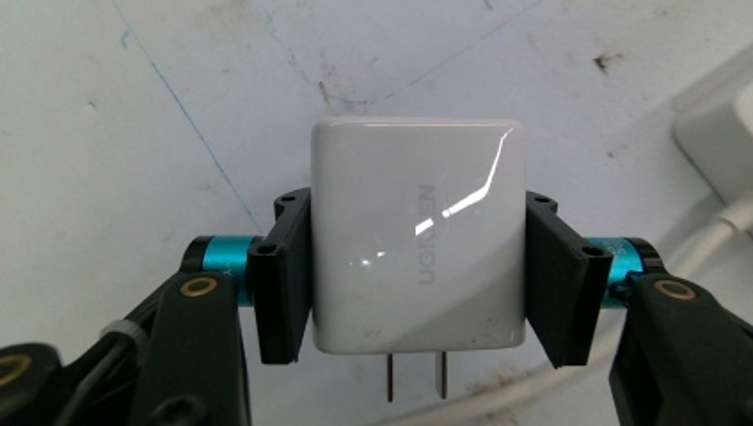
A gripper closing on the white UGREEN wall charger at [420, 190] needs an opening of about 4.8 cm.
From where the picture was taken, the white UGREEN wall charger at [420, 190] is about 8.7 cm away.
